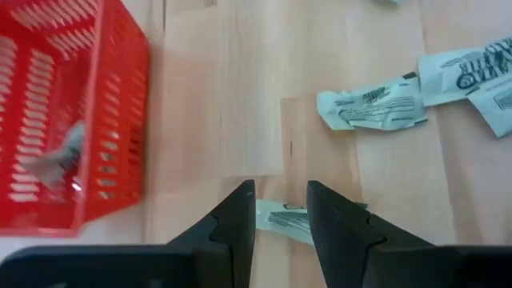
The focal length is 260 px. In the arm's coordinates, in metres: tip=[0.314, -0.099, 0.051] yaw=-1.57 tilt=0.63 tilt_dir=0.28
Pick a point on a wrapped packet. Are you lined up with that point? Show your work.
Wrapped packet: at (284, 218)
Spot straight below the gripper: (291, 198)
Error right in the picture ≈ -0.005 m
Error up in the picture ≈ -0.012 m
Picture right, in the arm's axes = (cos(yaw), sin(yaw)) = (cos(-1.57), sin(-1.57)) = (0.001, -1.000)
Picture up, in the arm's axes = (-sin(yaw), cos(yaw)) = (1.000, 0.001)
Move = error right × picture right + error up × picture up = -0.005 × (0.001, -1.000) + (-0.012) × (1.000, 0.001) = (-0.012, 0.005) m
New position = tip + move = (0.314, -0.099) + (-0.012, 0.005) = (0.302, -0.094) m
Distance to move = √((-0.012)² + 0.005²) = 0.013 m
Lined up (within 0.02 m)? 0.013 < 0.02, so yes
